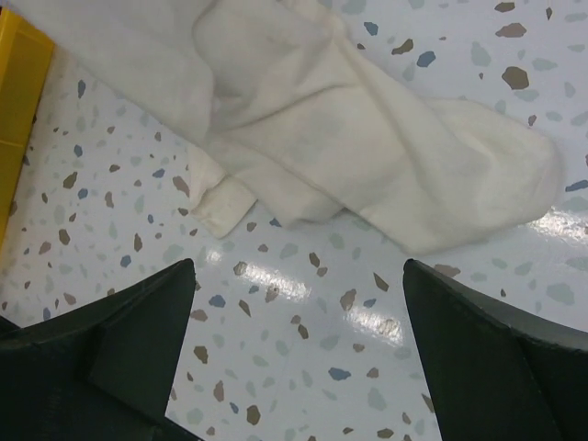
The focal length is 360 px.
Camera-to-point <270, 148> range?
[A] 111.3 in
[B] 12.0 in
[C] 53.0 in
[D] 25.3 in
B
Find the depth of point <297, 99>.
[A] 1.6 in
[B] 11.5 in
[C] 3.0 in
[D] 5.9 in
B
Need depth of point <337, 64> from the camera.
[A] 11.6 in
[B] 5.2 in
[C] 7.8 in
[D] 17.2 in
A
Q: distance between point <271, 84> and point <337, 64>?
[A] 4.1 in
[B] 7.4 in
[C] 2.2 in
C
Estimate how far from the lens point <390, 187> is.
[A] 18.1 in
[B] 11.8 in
B
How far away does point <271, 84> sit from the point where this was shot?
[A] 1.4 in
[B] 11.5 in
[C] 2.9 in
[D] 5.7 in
B
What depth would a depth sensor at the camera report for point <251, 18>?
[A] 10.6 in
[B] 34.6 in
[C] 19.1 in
A
